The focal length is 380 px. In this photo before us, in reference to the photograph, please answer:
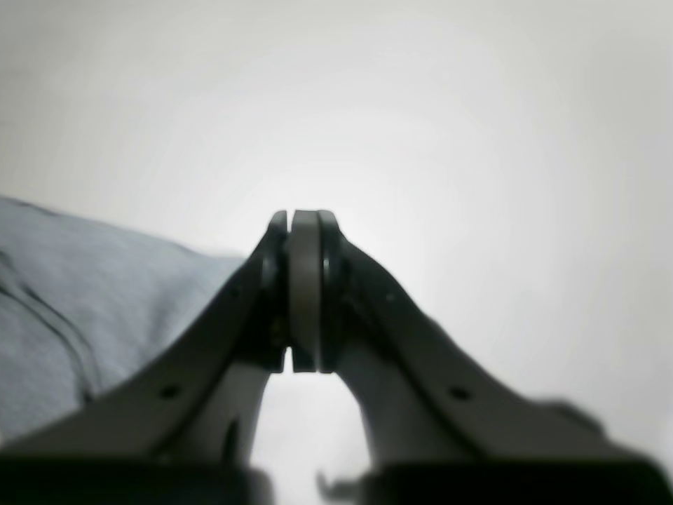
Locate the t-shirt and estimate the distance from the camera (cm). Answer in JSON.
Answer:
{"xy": [34, 302], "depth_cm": 27.2}

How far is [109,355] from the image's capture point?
25.9cm

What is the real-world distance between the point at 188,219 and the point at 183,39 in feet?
0.55

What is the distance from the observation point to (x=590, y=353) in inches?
8.69

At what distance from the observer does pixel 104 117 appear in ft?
1.03

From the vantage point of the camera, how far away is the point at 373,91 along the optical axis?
0.919 ft

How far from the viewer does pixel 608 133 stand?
249 millimetres

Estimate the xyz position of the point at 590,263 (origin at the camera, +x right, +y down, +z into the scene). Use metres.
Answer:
(0.146, 0.006, 0.232)

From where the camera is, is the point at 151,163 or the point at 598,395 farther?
the point at 151,163

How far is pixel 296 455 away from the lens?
228mm

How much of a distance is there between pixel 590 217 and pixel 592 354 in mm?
80

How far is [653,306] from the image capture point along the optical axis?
222 millimetres

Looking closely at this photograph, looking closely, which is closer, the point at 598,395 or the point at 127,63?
the point at 598,395

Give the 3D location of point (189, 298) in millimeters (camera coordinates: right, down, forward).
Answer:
(-103, 32, 261)

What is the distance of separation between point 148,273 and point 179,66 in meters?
0.18

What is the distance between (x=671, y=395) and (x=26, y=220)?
0.44 m

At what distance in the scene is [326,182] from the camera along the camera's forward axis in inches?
10.56
